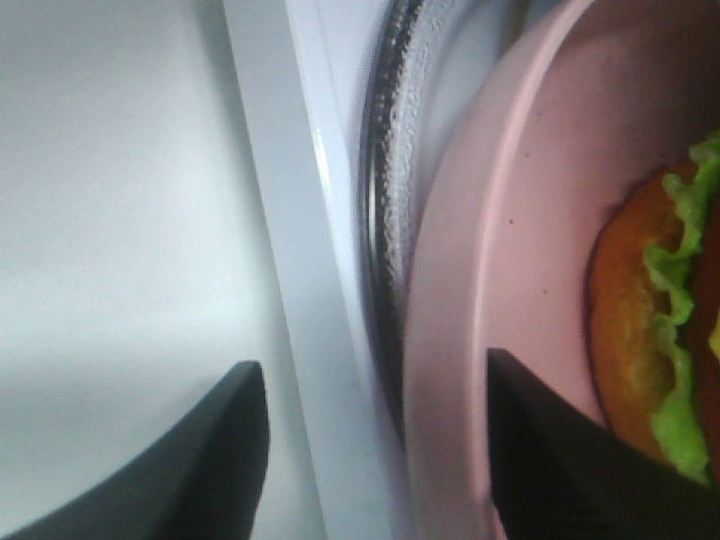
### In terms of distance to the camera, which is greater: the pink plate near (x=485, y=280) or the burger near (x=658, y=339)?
The burger lies farther out.

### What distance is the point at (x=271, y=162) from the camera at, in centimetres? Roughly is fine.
14 cm.

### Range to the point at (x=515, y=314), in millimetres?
It's about 140 mm away.

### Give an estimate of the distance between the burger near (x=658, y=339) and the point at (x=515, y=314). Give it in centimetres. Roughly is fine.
The distance is about 3 cm.

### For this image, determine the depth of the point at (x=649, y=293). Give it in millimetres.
It's 134 mm away.

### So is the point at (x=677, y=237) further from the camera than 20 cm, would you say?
No

